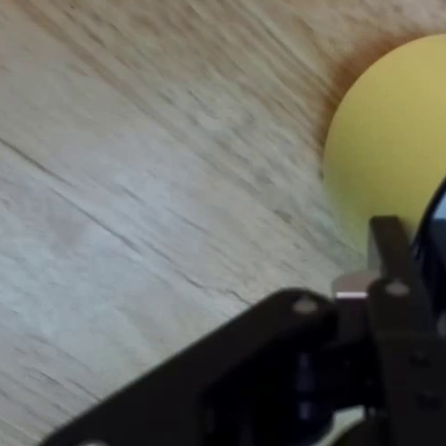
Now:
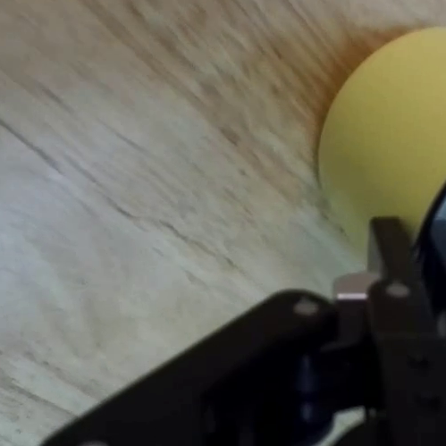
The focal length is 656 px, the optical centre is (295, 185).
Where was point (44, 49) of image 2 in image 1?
[121, 157]
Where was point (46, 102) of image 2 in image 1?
[125, 198]
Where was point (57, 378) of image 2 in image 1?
hidden
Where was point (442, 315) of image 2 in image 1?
on the gripper
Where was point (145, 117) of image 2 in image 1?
[207, 205]
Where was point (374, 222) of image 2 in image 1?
on the gripper
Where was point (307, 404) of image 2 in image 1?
on the gripper
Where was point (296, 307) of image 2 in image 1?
on the gripper
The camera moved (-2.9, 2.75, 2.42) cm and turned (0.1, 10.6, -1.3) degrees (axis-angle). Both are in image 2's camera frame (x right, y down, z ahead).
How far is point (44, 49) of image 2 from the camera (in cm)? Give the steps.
Match in image 1: (121, 157)
Lens distortion: small
Without the rotation = (121, 157) rotated by (-0.1, -10.6, 1.3) degrees = (-16, 151)
Parallax in y = 151 - 49 = 102 px
Pixels from centre = 151 - 185 = -34 px
Depth = (focal length × move down - pixels from centre × move ahead) / parallax = (656 × 2.75 - (-34) × 2.42) / 102 = (1804 - (-82.28)) / 102 = 1886.28 / 102 = 18.5 cm
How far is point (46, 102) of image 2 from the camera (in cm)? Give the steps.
Match in image 1: (125, 198)
Lens distortion: small
Without the rotation = (125, 198) rotated by (-0.1, -10.6, 1.3) degrees = (-13, 195)
Parallax in y = 195 - 102 = 93 px
Pixels from centre = 195 - 185 = 10 px
Depth = (focal length × move down - pixels from centre × move ahead) / parallax = (656 × 2.75 - 10 × 2.42) / 93 = (1804 - 24.2) / 93 = 1779.8 / 93 = 19.1 cm
